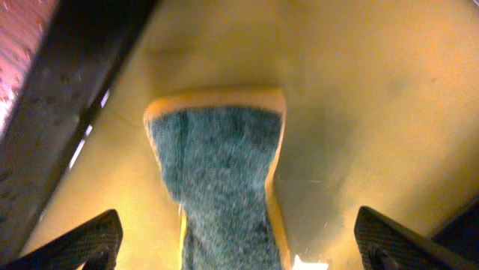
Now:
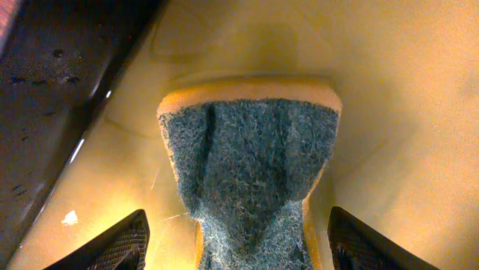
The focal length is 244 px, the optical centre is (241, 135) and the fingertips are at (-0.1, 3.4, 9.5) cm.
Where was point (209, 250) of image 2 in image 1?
[191, 227]
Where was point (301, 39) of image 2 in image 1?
[262, 55]
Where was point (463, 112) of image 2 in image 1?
[393, 108]
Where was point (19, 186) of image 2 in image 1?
[32, 184]
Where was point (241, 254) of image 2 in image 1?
[213, 227]
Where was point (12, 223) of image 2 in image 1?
[24, 216]
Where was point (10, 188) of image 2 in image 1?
[25, 186]
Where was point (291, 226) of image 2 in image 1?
[256, 205]
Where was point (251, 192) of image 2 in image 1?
[218, 178]
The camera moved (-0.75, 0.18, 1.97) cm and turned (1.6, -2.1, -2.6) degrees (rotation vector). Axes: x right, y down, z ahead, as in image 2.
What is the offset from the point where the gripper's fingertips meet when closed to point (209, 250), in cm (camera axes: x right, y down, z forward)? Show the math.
Same point in image 1: (191, 227)
Lens distortion: small
Without the rotation = (191, 227) rotated by (-1.6, 2.1, 2.6) degrees = (195, 232)
Shift in y = 232 - 250 = -18 px
Pixels from centre = 232 - 135 = 97 px
Depth = (focal length * move down - pixels from centre * move ahead) / shift = (244 * 0.18 - 97 * 1.97) / (-18) = (43.92 - 191.09) / (-18) = -147.17 / (-18) = 8.2 cm
Right of the camera = (x - centre x) * depth / focal length = (209 - 241) * 8.2 / 244 = -1.1 cm
Down from the camera = (y - centre y) * depth / focal length = (250 - 135) * 8.2 / 244 = 3.9 cm
From the fingertips = (right, down, depth) - fingertips = (-1.1, 3.9, 8.2) - (-0.1, 3.4, 9.5) = (-1.0, 0.5, -1.3) cm
Would closing now pinch that exact spot? yes
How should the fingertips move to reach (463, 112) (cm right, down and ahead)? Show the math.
Same point in image 1: (393, 108)
Lens distortion: small
Without the rotation = (393, 108) rotated by (-1.6, 2.1, 2.6) degrees = (406, 122)
Shift in x = 406 - 463 = -57 px
Pixels from centre = 406 - 241 = 165 px
Depth = (focal length * move right - pixels from centre * move ahead) / shift = (244 * (-0.75) - 165 * 1.97) / (-57) = (-183 - 325.05) / (-57) = -508.05 / (-57) = 8.9 cm
Right of the camera = (x - centre x) * depth / focal length = (463 - 241) * 8.9 / 244 = 8.1 cm
Down from the camera = (y - centre y) * depth / focal length = (112 - 135) * 8.9 / 244 = -0.8 cm
From the fingertips = (right, down, depth) - fingertips = (8.1, -0.8, 8.9) - (-0.1, 3.4, 9.5) = (8.2, -4.2, -0.6) cm
Would closing now pinch that exact spot? no
